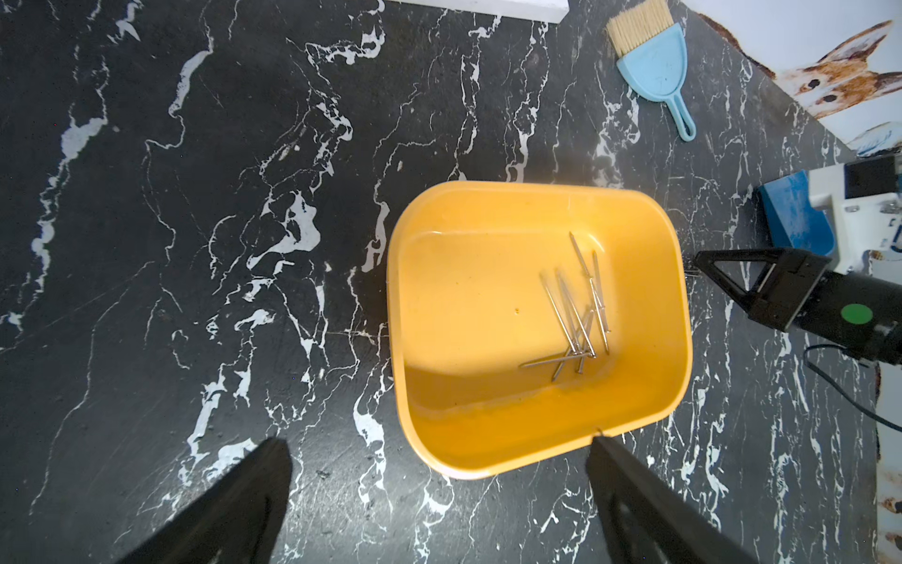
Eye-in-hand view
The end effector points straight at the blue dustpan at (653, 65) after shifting 24.2 centimetres to the right and 12.6 centimetres up.
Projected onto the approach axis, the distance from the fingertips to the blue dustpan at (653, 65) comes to 35.7 centimetres.
